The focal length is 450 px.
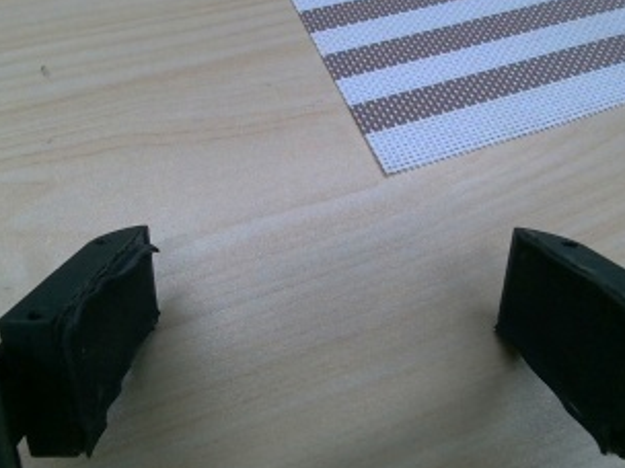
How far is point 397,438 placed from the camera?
0.303 feet

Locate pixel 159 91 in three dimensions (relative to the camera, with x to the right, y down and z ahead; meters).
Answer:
(-0.047, -0.043, 0.133)

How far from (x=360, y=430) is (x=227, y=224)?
0.057m

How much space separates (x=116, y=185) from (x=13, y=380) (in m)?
0.065

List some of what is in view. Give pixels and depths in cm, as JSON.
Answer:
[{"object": "woven striped placemat", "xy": [515, 68], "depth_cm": 14.3}]

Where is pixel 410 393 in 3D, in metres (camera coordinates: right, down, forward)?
(0.021, 0.034, 0.097)

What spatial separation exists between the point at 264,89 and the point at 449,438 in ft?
0.345

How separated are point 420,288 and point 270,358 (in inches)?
1.54

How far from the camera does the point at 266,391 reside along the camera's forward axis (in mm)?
95

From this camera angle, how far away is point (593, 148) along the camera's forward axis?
0.130 meters

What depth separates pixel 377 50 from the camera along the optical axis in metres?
0.144

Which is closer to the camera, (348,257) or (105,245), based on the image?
(105,245)

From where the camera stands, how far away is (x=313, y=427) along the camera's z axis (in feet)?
0.303

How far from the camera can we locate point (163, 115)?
129 millimetres

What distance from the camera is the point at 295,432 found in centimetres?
9.2

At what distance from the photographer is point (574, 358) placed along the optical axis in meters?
0.069

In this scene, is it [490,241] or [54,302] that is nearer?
[54,302]

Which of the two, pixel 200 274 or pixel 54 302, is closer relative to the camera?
pixel 54 302
